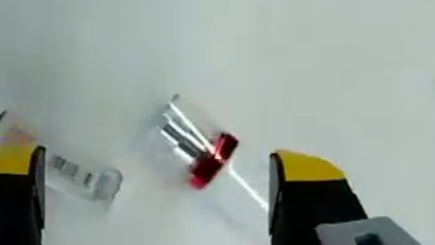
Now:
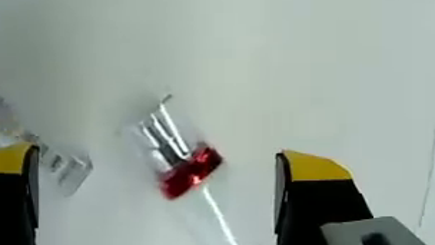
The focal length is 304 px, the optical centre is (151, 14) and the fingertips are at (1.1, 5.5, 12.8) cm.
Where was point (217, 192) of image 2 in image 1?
[242, 168]
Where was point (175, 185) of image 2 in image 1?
[200, 175]
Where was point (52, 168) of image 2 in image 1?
[84, 184]
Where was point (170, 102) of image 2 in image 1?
[179, 100]
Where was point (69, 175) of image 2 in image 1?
[102, 188]
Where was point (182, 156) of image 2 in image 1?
[201, 147]
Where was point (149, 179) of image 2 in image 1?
[175, 176]
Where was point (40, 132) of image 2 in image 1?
[66, 154]
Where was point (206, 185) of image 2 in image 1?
[231, 165]
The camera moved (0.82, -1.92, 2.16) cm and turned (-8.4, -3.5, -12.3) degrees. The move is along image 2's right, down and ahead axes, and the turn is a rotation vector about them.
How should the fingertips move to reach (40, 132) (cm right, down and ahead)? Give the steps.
In image 1: (66, 154)
Lens distortion: large, but it mostly cancels out here
Without the rotation = (66, 154) rotated by (8.4, 3.5, 12.3) degrees = (68, 84)
Parallax in y = 84 − 132 = -48 px
Pixels from centre = 84 − 14 = 70 px
Depth = (focal length × move down − pixels from centre × move ahead) ÷ parallax = (304 × (-1.92) − 70 × 2.16) ÷ (-48) = (-583.68 − 151.2) ÷ (-48) = -734.88 ÷ (-48) = 15.3 cm
Right of the camera ≈ -6.2 cm
Down from the camera ≈ 6.6 cm
Offset = (right, down, depth) − fingertips = (-6.2, 6.6, 15.3) − (1.1, 5.5, 12.8) = (-7.3, 1.1, 2.5) cm
Between the fingers? no
